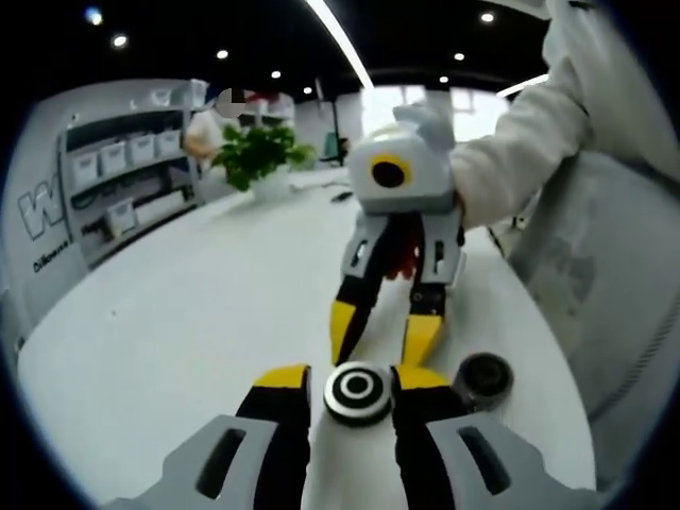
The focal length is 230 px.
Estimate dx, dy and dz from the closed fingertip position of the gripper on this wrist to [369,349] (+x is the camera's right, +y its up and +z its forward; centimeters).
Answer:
(1.5, -1.0, 5.3)

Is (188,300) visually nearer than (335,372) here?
No

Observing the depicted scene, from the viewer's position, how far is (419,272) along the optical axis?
0.150 metres

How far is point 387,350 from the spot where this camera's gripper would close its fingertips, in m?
0.058

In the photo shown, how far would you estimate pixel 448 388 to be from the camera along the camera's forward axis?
0.253 feet

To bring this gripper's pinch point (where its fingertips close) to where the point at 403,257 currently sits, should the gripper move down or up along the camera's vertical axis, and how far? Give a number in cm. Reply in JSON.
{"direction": "up", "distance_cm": 6.2}

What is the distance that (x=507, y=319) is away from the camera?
0.170 m

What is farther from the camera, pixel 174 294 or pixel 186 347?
pixel 174 294

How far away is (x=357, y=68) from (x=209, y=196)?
369.6 centimetres

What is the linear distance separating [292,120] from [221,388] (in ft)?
16.325

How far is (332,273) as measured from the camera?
27.8 cm

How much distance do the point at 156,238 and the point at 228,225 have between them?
1.219 feet

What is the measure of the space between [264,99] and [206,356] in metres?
3.929

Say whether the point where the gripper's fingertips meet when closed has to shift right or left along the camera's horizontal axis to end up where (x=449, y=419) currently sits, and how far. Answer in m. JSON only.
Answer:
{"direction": "right", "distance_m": 0.031}

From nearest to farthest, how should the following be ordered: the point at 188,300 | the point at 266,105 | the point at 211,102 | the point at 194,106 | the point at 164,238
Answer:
1. the point at 188,300
2. the point at 164,238
3. the point at 194,106
4. the point at 211,102
5. the point at 266,105

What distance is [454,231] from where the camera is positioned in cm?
14.9

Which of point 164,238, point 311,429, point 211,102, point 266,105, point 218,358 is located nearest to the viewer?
point 311,429

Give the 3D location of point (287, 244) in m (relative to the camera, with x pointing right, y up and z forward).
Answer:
(-0.101, 0.029, 0.377)

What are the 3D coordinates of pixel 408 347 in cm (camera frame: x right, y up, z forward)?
(3.8, -5.3, 12.7)

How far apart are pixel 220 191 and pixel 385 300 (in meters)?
1.327

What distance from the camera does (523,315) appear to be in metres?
0.170

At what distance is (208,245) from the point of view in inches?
16.97

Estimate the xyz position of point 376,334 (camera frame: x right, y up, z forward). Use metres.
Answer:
(0.026, -0.061, 0.182)

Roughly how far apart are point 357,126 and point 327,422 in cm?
542.6

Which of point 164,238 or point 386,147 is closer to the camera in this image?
point 386,147

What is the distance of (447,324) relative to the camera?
0.181 metres

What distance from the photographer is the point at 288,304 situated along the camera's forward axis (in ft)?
0.752
